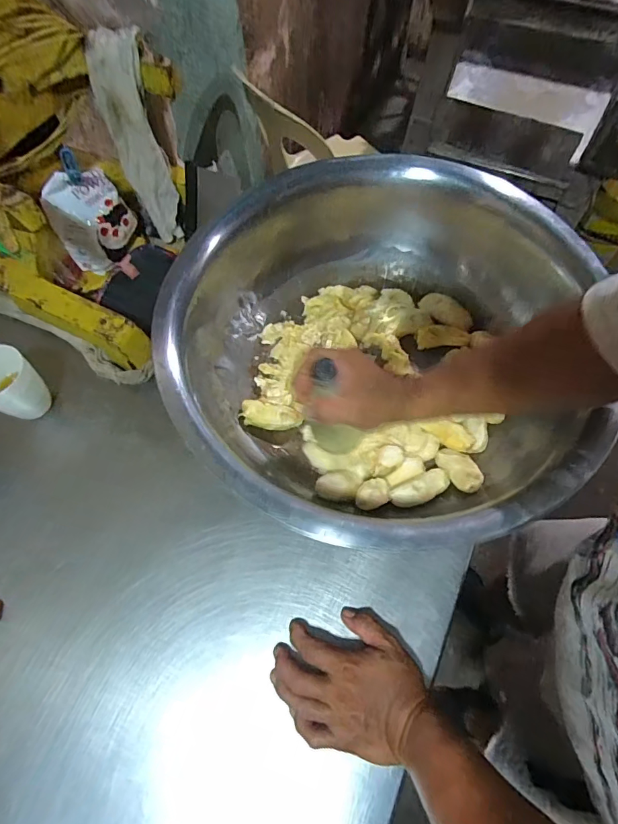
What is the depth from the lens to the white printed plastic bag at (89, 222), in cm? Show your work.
Opposite edges: (55, 172), (120, 261)
Real span parallel to the image plane ≈ 16.4 cm
Span in the image = √((120 − 55)² + (261 − 172)²) = 110 px
Focal length ≈ 430 px
Depth = focal length × real span ÷ span in the image = 430 × 16.4 ÷ 110 = 64.1 cm
